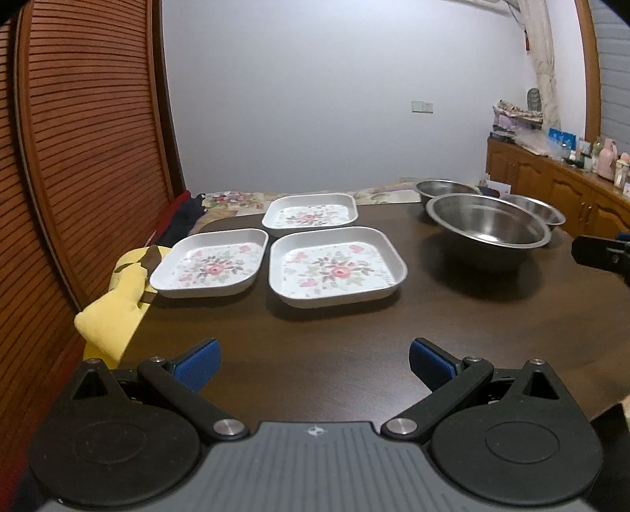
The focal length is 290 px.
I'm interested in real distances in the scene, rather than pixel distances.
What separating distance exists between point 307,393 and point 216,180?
225.8 cm

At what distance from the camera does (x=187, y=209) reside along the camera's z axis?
1.17m

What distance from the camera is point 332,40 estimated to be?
1578mm

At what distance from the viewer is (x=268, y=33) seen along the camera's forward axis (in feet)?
5.03

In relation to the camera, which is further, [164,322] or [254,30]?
[254,30]

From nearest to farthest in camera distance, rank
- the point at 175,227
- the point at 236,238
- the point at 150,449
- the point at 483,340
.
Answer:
the point at 150,449, the point at 483,340, the point at 236,238, the point at 175,227

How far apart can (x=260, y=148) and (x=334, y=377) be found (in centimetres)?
211.8

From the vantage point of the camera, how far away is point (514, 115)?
5.099ft

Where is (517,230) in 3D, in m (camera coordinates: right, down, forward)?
(0.290, -0.064, 0.352)

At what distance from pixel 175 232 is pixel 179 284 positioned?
2.579ft

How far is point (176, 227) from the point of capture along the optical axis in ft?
3.44

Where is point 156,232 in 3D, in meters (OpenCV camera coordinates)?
(-0.627, -0.160, 1.011)

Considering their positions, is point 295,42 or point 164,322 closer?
point 164,322

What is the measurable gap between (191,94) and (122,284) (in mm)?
1985

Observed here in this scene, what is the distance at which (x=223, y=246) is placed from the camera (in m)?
0.44

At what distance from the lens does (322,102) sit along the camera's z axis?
1846mm

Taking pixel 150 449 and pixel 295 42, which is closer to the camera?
pixel 150 449

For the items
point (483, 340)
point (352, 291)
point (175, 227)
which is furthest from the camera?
point (175, 227)

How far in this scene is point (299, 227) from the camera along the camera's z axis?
1.390ft

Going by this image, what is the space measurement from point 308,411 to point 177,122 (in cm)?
237.0

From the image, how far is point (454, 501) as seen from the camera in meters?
0.04

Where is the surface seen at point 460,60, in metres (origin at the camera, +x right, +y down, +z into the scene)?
(1.081, -1.621, 1.592)

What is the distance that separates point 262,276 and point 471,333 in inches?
9.72
